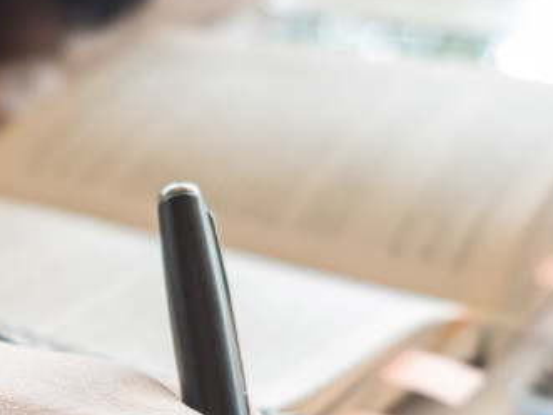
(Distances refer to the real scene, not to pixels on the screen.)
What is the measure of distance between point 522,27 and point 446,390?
60 cm

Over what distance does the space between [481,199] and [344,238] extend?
59 mm

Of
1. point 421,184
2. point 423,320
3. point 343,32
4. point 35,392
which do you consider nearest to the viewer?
point 35,392

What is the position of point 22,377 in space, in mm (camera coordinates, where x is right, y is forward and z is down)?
(-58, 305, 39)

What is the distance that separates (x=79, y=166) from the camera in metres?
0.64

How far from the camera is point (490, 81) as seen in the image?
2.27 ft

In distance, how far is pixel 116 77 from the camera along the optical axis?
73 centimetres

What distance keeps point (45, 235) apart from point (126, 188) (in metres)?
0.07

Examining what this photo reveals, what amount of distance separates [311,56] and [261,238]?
0.64 ft

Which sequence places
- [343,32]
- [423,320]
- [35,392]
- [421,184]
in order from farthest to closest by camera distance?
[343,32], [421,184], [423,320], [35,392]

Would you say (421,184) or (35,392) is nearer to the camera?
(35,392)

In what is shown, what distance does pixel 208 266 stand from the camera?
1.01 feet

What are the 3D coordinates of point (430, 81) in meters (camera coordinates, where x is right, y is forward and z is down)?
(0.08, 0.70, -0.06)

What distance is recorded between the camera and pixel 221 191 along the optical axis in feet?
1.99

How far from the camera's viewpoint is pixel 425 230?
0.56 meters

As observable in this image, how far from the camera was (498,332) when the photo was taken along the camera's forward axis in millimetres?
526

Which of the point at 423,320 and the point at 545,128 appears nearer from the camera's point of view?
the point at 423,320

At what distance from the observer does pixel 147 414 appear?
29 cm

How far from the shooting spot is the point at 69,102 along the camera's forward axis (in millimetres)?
699

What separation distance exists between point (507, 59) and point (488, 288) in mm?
393

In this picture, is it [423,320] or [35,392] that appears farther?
[423,320]

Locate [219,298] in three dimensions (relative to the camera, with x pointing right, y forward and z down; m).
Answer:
(-0.01, 0.31, 0.02)

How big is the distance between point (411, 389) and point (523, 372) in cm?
6
